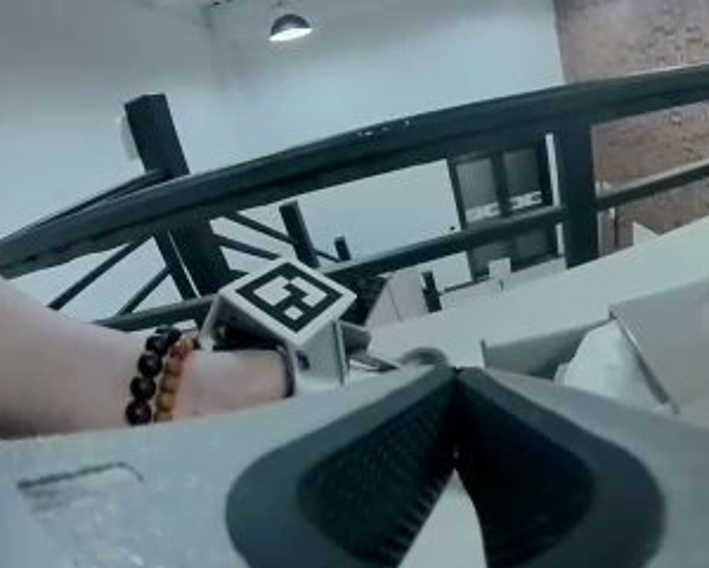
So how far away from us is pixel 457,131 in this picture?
1.6 feet

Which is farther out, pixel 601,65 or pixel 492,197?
Pixel 492,197

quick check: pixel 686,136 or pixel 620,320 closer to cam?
Pixel 620,320

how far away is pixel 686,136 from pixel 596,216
13.1 feet

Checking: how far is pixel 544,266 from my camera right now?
20.1 feet

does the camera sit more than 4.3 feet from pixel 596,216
Nope

